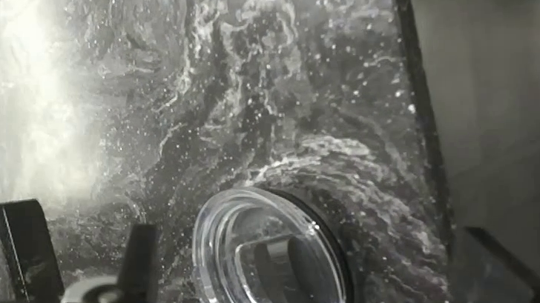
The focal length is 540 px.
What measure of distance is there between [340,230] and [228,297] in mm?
85

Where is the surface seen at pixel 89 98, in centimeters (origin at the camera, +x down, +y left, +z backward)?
(-3.6, 12.0, -35.4)

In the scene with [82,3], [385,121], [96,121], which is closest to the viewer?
[385,121]

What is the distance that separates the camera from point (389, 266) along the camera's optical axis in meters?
0.227

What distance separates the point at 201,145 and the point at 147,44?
6.3cm

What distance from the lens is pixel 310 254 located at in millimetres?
241

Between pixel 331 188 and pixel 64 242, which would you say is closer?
pixel 331 188

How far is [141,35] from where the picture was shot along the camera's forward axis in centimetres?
29.4

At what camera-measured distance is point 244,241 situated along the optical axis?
10.81 inches

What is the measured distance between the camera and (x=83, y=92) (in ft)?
1.171

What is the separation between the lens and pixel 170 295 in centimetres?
35.0

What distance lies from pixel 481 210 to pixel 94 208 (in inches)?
10.67

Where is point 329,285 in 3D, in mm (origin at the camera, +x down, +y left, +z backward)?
(60, -26, -243)

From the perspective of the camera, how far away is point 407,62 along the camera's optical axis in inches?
7.92

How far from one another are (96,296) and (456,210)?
15.6cm

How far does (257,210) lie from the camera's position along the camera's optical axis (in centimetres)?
26.3

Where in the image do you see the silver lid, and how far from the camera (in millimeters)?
(282, 272), 260 millimeters

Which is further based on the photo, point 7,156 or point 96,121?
point 7,156
